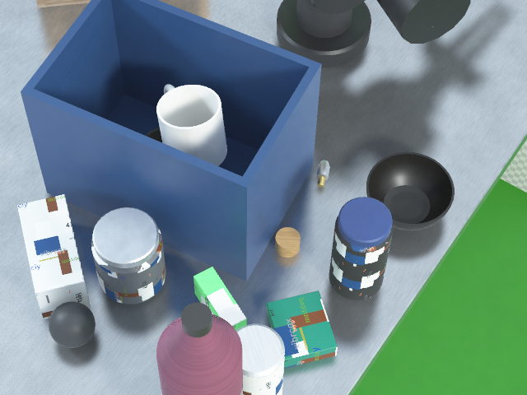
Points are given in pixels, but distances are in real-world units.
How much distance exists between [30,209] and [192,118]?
23.6 cm

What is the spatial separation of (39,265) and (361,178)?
449 mm

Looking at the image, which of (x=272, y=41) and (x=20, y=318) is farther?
(x=272, y=41)

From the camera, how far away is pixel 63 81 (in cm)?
146.7

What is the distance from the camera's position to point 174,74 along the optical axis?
1569mm

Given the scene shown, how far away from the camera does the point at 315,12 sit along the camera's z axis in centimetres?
164.7

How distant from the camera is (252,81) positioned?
4.921 feet

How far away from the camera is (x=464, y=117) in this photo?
1.657m

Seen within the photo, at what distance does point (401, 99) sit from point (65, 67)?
0.491 meters

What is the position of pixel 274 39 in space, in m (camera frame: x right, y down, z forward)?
(0.016, -0.232, 1.730)

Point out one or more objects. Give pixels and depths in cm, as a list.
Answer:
- jar (361,248): 139.0 cm
- bottle (200,355): 115.8 cm

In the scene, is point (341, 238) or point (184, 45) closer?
point (341, 238)

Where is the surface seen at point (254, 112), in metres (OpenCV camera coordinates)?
(-0.011, -0.112, 1.551)

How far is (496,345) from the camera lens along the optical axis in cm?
233.5

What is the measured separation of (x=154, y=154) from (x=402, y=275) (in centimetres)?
37.4

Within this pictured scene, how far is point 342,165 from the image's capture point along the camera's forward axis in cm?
161.0

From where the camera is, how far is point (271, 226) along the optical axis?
1519 mm

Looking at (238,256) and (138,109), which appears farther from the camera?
(138,109)
